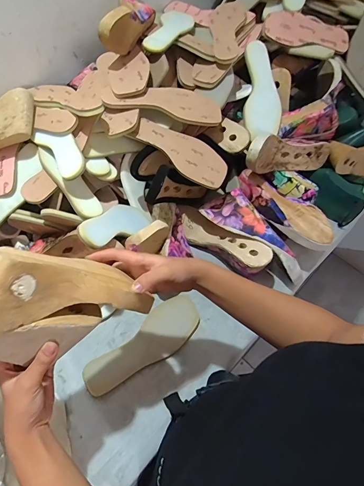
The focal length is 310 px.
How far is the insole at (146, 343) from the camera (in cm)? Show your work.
Edge pixels: (89, 394), (194, 305)
Physical span ≈ 25.4 cm
Span in pixels = √((194 - 89)² + (394 - 305)²) = 138 px
Depth = focal length × physical span / span in pixels = 310 × 25.4 / 138 = 57.1 cm
